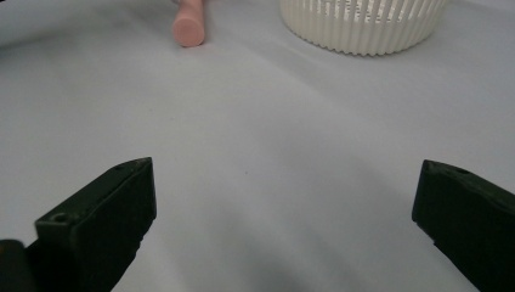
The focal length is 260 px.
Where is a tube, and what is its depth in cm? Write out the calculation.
Pixel: (188, 23)
Opposite edges: (174, 23), (204, 23)
Size in the image = 204 - 174 = 30 px
Physical size ≈ 2.8 cm
Distance from the camera = focal length · physical size / size in the image = 260 · 2.8 / 30 = 24.3 cm
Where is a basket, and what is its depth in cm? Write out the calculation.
Pixel: (364, 21)
Opposite edges: (288, 27), (434, 27)
Size in the image = 434 - 288 = 146 px
Physical size ≈ 12.2 cm
Distance from the camera = focal length · physical size / size in the image = 260 · 12.2 / 146 = 21.7 cm
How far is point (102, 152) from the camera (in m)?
0.194
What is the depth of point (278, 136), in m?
0.183
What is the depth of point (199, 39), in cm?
26.0
